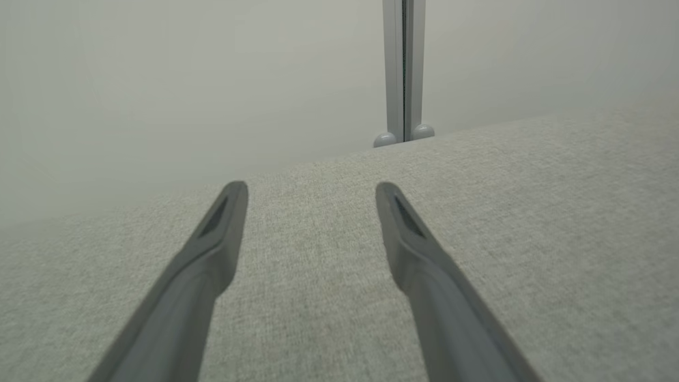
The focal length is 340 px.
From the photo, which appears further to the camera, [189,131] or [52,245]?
[189,131]

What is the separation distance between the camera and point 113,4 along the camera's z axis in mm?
390

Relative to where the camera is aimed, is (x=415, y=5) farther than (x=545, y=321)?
Yes

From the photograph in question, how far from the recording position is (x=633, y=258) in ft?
0.45

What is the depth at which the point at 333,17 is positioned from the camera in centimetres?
45.5

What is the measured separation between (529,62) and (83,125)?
719mm

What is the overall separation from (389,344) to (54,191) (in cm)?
61.5

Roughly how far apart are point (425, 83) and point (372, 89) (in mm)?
93

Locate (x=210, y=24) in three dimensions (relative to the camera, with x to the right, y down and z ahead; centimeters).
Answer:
(-17.5, -22.6, 42.7)

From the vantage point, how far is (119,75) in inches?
17.14

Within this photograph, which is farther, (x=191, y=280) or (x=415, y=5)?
(x=415, y=5)

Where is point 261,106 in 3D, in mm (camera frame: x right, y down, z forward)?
(-120, -131, 501)

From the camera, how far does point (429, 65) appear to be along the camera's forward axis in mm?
530

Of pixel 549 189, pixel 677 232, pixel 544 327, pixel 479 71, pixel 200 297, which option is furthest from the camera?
pixel 479 71

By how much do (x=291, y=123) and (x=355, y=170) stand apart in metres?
0.31

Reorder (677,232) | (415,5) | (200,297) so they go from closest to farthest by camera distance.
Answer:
(200,297) < (677,232) < (415,5)

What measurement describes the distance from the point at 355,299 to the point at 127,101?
1.575ft

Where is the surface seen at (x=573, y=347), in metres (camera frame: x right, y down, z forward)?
(0.075, 0.050, 0.111)

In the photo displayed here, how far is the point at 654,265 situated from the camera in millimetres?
135

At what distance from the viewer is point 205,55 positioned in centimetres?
44.7

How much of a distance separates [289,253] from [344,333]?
0.175ft

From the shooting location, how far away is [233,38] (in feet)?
1.45

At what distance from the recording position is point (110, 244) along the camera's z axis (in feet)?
0.64
